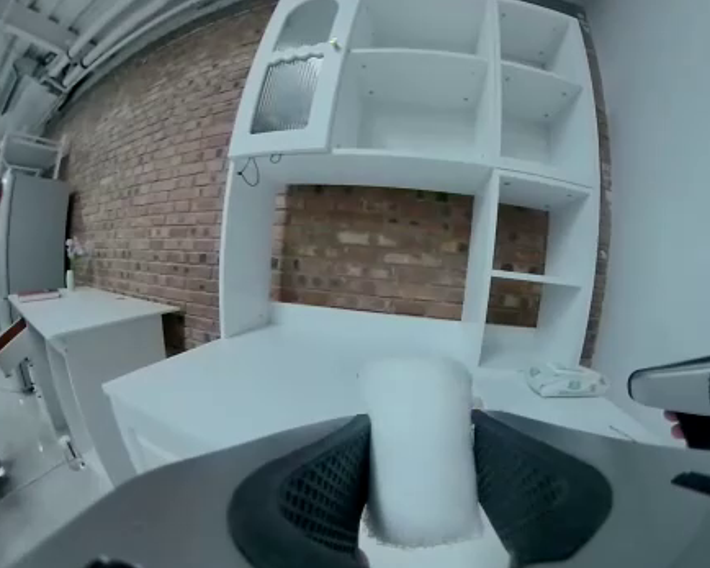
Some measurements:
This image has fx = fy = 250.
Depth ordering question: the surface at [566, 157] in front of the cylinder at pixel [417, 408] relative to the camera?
no
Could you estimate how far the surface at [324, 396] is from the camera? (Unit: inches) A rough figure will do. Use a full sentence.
In this image, the depth of the surface at [324, 396] is roughly 17 inches.
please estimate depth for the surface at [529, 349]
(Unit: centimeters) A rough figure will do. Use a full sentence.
The estimated depth of the surface at [529, 349] from the camera is 65 centimeters.
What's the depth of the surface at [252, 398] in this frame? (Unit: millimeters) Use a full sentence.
From the viewpoint of this photo, the surface at [252, 398] is 397 millimeters away.
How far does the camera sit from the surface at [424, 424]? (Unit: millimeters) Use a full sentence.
From the viewpoint of this photo, the surface at [424, 424] is 71 millimeters away.
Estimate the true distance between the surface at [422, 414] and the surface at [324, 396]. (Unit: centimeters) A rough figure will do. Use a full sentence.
The distance from the surface at [422, 414] to the surface at [324, 396] is 39 centimeters.
